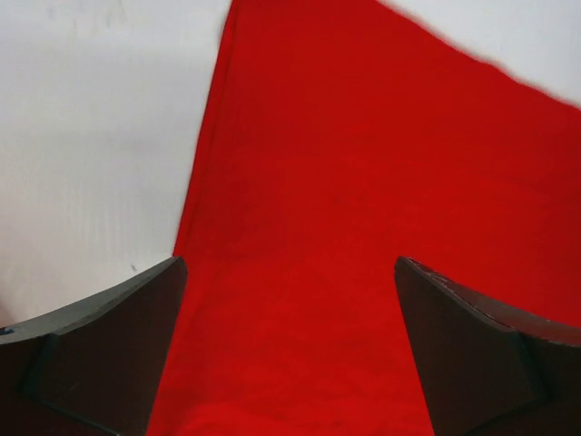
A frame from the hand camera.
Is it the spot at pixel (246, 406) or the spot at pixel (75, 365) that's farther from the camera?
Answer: My answer is the spot at pixel (246, 406).
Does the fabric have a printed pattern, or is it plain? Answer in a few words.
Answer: Plain, with no printed pattern
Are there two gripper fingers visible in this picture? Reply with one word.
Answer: Yes
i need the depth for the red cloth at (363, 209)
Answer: Depth: 29.9 cm.
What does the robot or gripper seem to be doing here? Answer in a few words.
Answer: Handling or folding a cloth
